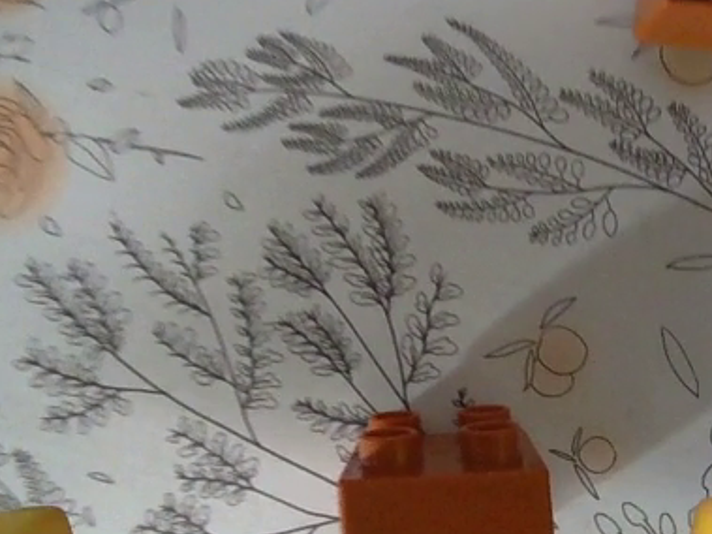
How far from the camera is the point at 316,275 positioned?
142mm

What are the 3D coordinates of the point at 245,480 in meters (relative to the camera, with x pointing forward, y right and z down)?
(0.143, -0.021, 0.041)

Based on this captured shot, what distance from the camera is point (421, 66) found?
140 mm

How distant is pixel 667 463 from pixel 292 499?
0.233 ft

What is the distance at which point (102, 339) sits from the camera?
14.6cm

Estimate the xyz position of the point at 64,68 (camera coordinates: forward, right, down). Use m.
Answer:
(0.148, -0.059, -0.040)

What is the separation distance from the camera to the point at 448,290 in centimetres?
13.9

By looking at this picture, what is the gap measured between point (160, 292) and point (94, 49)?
0.050 metres

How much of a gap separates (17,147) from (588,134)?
113 mm

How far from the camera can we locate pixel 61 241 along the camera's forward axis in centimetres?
14.7

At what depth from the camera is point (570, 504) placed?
136 mm

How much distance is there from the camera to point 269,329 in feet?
0.468

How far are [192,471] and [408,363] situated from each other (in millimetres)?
47

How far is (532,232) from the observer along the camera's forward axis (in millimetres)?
138

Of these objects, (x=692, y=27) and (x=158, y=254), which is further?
(x=158, y=254)

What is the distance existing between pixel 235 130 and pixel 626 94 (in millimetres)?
75

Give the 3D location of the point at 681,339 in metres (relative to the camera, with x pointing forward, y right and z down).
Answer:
(0.134, 0.060, 0.013)

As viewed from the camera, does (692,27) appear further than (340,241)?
No

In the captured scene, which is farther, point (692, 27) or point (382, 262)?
point (382, 262)

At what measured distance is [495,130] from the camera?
0.455 feet
